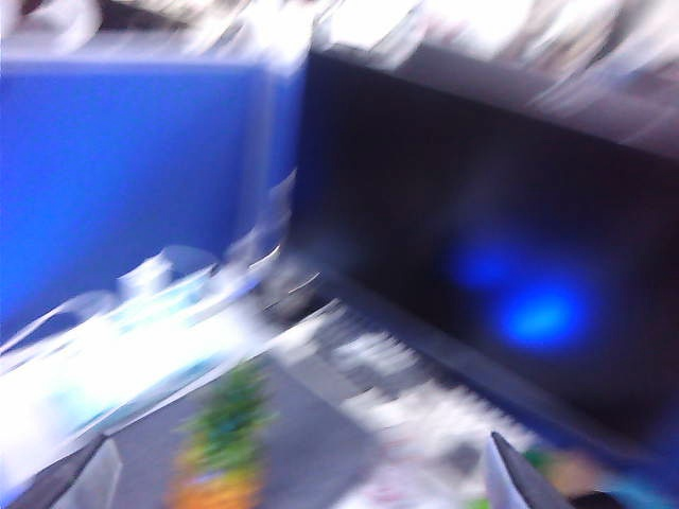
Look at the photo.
How far is point x=259, y=181 from where the picture was taken? A rough figure will do. Tell me briefly.
Answer: 1023 mm.
How far does the camera sit from point x=105, y=151? A rough figure will do. Tell me briefly.
Answer: About 772 mm.
How far back from the lens is point x=464, y=399? A rough figure will do. Tell me briefly.
Answer: Maybe 825 mm.
depth of point x=73, y=269
A rough figure will do. Tell me briefly.
Answer: Depth: 817 mm.
is point x=587, y=18 more distant from the lens than point x=640, y=185
Answer: yes
If I'm looking through this camera, how far away is point x=187, y=280? A rough figure will do. Tell me briefly.
Answer: Roughly 1009 mm from the viewpoint.
